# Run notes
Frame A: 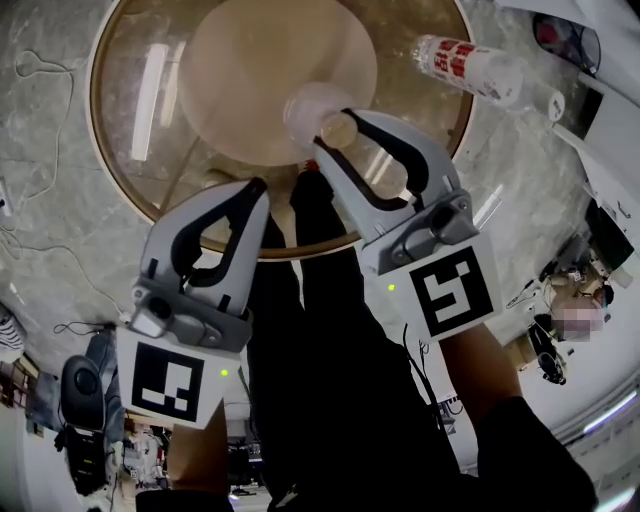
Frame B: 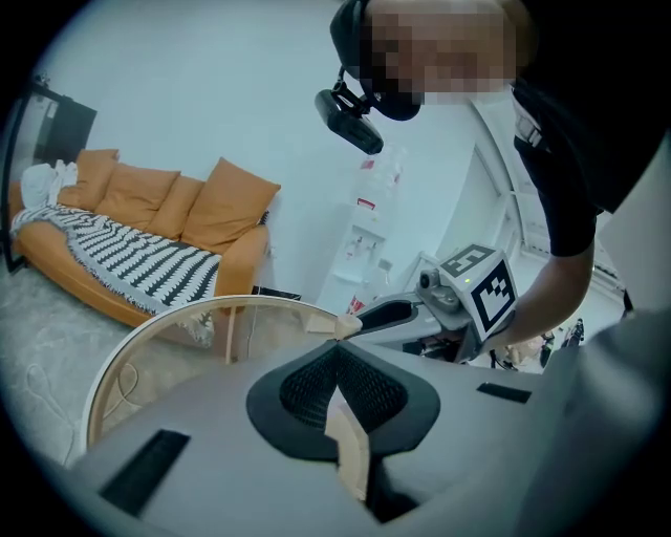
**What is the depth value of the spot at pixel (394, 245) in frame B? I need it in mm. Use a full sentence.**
Along the camera's viewing axis, the spot at pixel (394, 245) in frame B is 1448 millimeters out.

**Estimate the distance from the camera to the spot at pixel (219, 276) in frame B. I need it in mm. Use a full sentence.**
The spot at pixel (219, 276) in frame B appears at a camera distance of 375 millimeters.

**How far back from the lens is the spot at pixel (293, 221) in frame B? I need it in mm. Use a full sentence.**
The estimated depth of the spot at pixel (293, 221) in frame B from the camera is 1068 millimeters.

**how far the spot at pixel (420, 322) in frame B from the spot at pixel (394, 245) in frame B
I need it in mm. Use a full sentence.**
A straight line from the spot at pixel (420, 322) in frame B to the spot at pixel (394, 245) in frame B would be 1403 millimeters long.

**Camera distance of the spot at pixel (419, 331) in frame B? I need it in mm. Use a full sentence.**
The z-distance from the camera to the spot at pixel (419, 331) in frame B is 141 millimeters.

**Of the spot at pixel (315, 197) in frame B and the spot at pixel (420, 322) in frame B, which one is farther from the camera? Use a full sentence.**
Ranking the spot at pixel (420, 322) in frame B and the spot at pixel (315, 197) in frame B by depth, the farther comes out as the spot at pixel (315, 197) in frame B.

